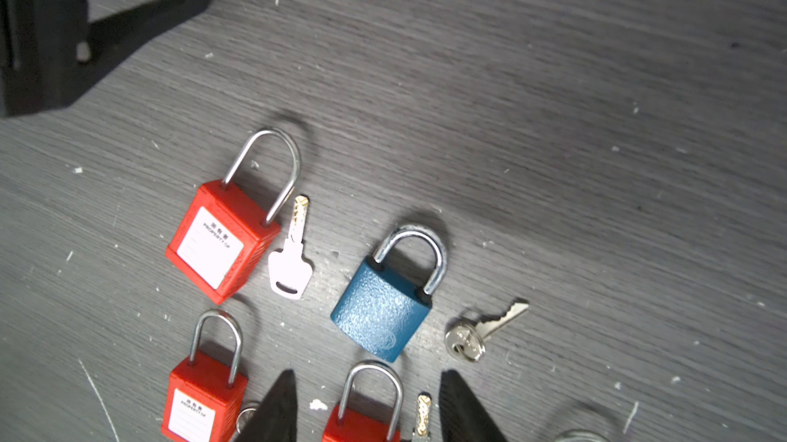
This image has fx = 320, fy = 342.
Which way in the image would the red padlock @ (225, 236) need to slide to cover the small silver key @ (466, 337), right or left?
=> Right.
If the red padlock @ (225, 236) and the small silver key @ (466, 337) got mixed up and traded places, where would the small silver key @ (466, 337) sit relative to the red padlock @ (225, 236) afterward, right or left?
=> Left.
Taking the top-left corner as the origin, which would have the maximum y pixel coordinate, the red padlock @ (225, 236) or the blue padlock @ (383, 308)?
=> The blue padlock.
Using screen coordinates where y increases downward, is the dy needed to move a cursor from the red padlock @ (225, 236) to the blue padlock @ (383, 308) positive or negative?
=> Positive.
